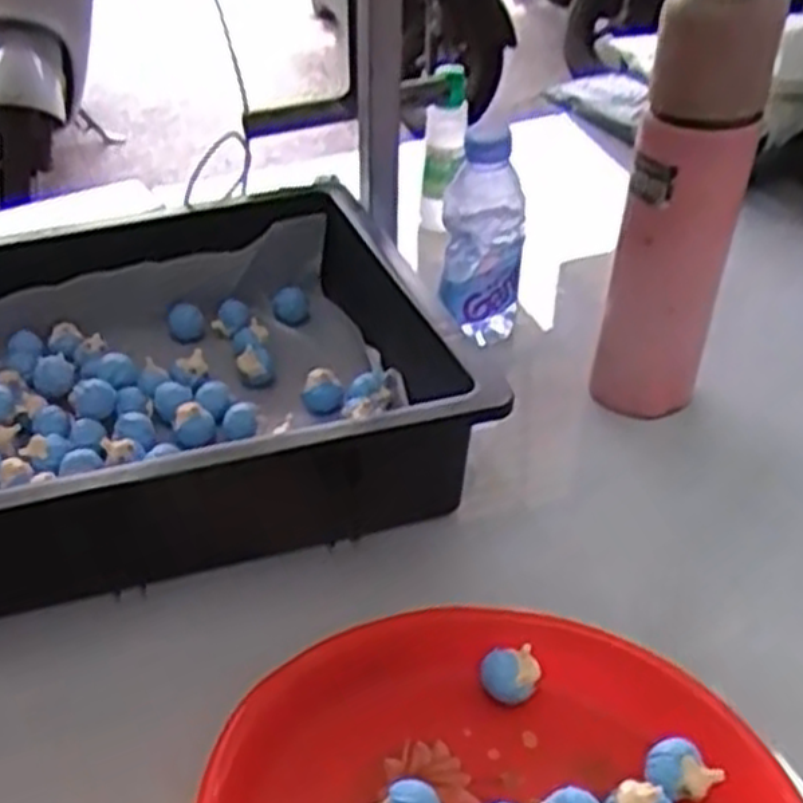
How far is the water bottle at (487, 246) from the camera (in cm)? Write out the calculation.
Opposite edges: (490, 120), (479, 345)
Actual size ≈ 15.9 cm
Size in pixels = √((490 − 479)² + (345 − 120)²) = 225 px
Focal length ≈ 1000 px
Distance = focal length × actual size ÷ size in pixels = 1000 × 15.9 ÷ 225 = 70.7 cm
